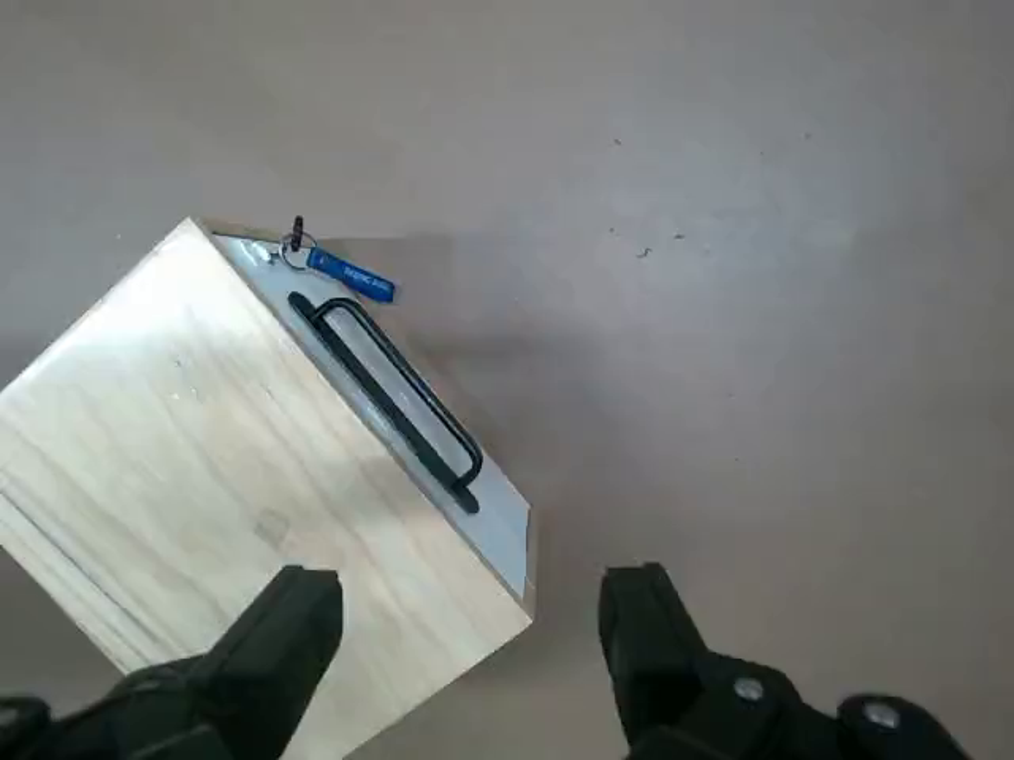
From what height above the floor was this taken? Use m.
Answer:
0.587
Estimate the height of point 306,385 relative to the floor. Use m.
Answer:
0.206
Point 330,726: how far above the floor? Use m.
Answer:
0.206
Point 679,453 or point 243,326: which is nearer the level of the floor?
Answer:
point 679,453
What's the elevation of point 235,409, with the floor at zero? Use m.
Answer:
0.206
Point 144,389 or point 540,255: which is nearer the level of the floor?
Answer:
point 540,255
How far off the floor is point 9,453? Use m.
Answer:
0.207
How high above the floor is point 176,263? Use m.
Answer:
0.206
